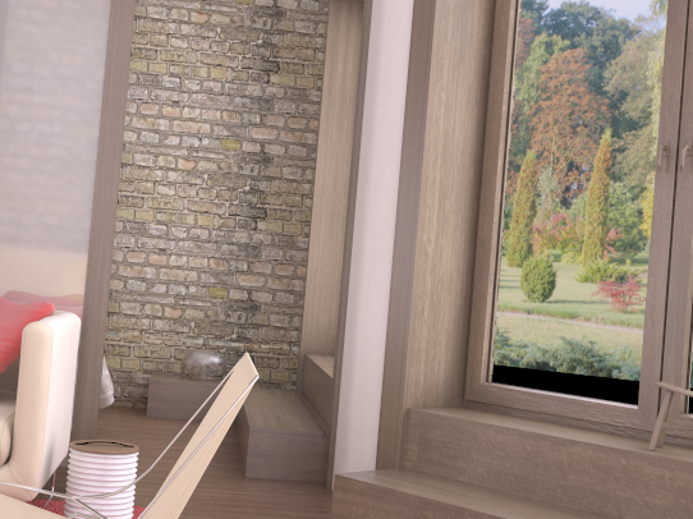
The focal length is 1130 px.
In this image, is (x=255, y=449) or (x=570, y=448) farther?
(x=255, y=449)

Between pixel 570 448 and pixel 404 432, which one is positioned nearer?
pixel 570 448

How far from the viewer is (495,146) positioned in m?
4.85

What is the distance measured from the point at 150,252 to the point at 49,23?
9.82ft

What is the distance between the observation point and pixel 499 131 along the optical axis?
190 inches

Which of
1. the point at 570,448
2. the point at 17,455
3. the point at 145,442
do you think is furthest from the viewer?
the point at 145,442

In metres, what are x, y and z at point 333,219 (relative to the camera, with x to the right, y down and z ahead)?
(-0.09, -0.26, 7.25)

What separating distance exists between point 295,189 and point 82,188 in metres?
3.05

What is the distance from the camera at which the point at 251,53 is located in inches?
300

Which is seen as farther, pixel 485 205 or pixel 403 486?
pixel 485 205

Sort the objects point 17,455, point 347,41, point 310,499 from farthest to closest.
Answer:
point 347,41
point 310,499
point 17,455

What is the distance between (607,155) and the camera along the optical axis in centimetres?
451

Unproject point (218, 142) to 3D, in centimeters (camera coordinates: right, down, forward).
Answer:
(-87, -79, 760)

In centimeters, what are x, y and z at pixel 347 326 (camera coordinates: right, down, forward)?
(0, 31, 526)

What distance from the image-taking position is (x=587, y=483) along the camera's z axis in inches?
160

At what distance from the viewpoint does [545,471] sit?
418cm

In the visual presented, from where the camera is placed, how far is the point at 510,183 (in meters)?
4.80

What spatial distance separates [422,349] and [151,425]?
8.69 feet

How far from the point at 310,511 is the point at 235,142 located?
3.46 m

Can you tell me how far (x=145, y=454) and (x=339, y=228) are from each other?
216 centimetres

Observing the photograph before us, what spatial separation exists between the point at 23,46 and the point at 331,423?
2195 millimetres

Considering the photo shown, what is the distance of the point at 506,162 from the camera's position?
4823 millimetres

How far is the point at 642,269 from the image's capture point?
4.38m
